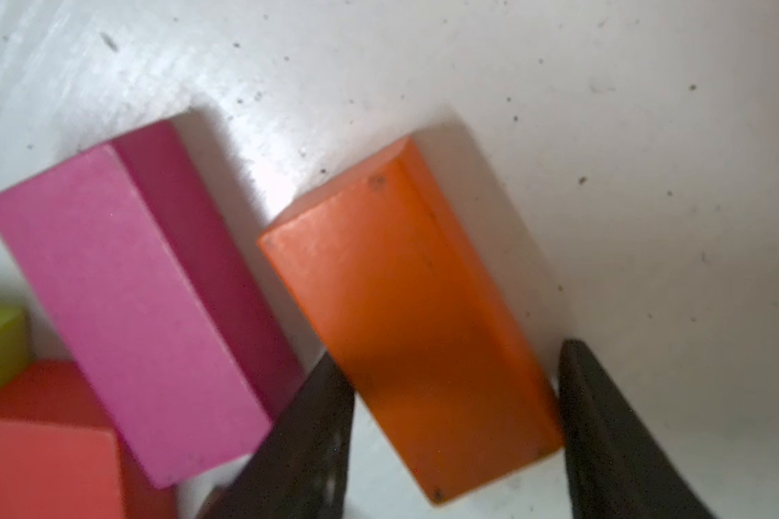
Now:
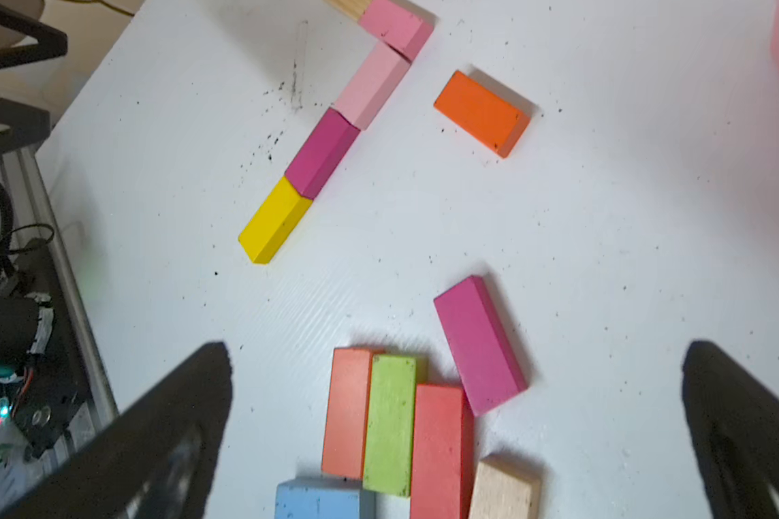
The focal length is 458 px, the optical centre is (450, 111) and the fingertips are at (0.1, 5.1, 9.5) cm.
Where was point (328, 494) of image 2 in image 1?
out of view
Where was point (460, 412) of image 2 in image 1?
[117, 478]
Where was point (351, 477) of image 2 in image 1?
out of view
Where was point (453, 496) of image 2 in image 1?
out of view
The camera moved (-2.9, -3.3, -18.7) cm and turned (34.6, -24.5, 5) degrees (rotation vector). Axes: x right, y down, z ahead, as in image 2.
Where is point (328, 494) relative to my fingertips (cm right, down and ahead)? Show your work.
Same point in image 1: out of view, so can't triangulate
Depth by eye ≈ 25.3 cm
Right of the camera ≈ -6.8 cm
Down from the camera ≈ 19.8 cm
Offset = (right, down, depth) - fingertips = (-6.8, 19.8, 25.3) - (0.1, 5.1, 9.5) = (-6.9, 14.7, 15.8) cm
Between the fingers? no
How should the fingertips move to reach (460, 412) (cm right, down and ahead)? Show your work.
Same point in image 1: (117, 478)
Lens distortion: small
With the camera's turn undone = (117, 478) rotated by (-34.6, 24.5, -5) degrees = (215, 1228)
Disparity in y = 1228 - 412 = 816 px
Pixels from centre = 1228 - 111 = 1117 px
Depth = (focal length × move down - pixels from centre × move ahead) / disparity = (458 × (-3.3) - 1117 × (-18.7)) / 816 = (-1511.4 - (-20887.9)) / 816 = 19376.5 / 816 = 23.7 cm
Right of the camera ≈ 0.5 cm
Down from the camera ≈ 14.5 cm
Offset = (right, down, depth) - fingertips = (0.5, 14.5, 23.7) - (0.1, 5.1, 9.5) = (0.4, 9.4, 14.2) cm
Between the fingers? no
